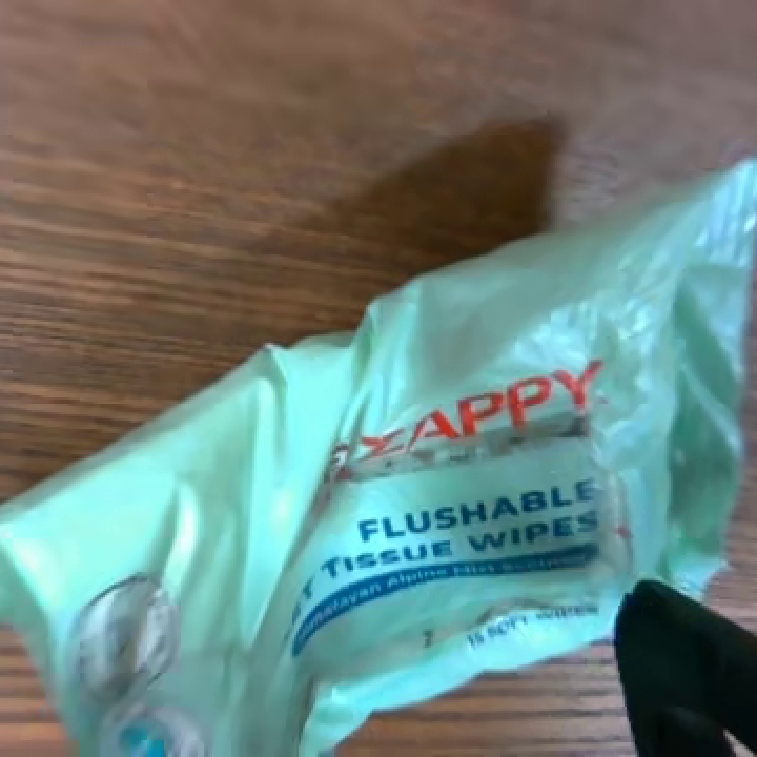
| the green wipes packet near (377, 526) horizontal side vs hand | Right |
